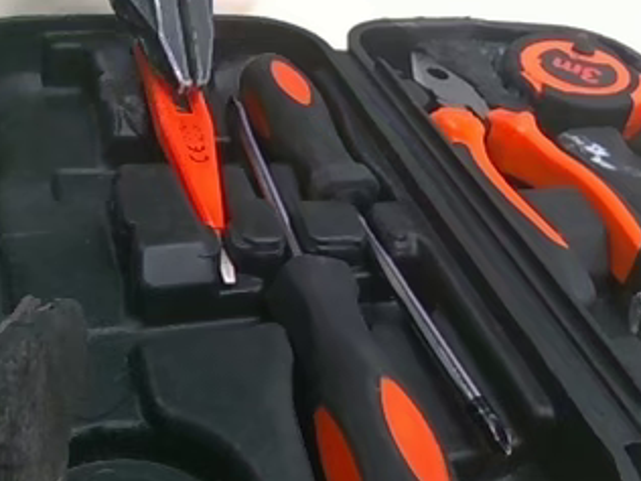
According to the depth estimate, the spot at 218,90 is 30.4 cm from the camera.
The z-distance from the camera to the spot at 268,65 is 29.6 cm.
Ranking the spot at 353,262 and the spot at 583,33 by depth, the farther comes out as the spot at 583,33.
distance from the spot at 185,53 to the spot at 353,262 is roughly 9.3 cm
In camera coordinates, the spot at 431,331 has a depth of 21.0 cm.
